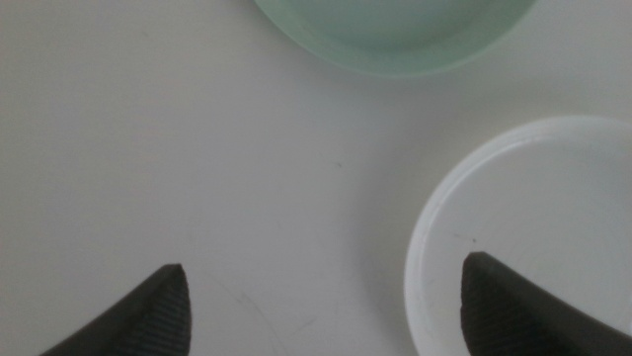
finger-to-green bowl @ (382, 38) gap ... 18.3 cm
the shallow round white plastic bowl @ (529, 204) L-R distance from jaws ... 11.3 cm right
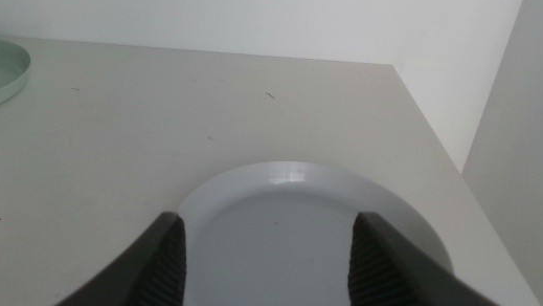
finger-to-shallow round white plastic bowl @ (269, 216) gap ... 24.5 cm
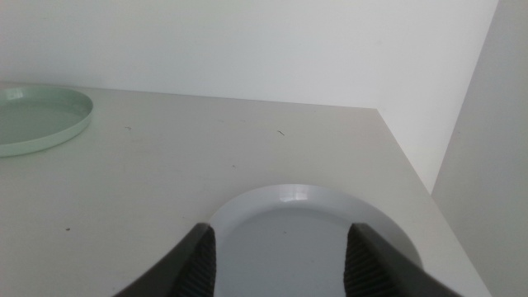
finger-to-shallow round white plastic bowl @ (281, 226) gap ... 24.6 cm
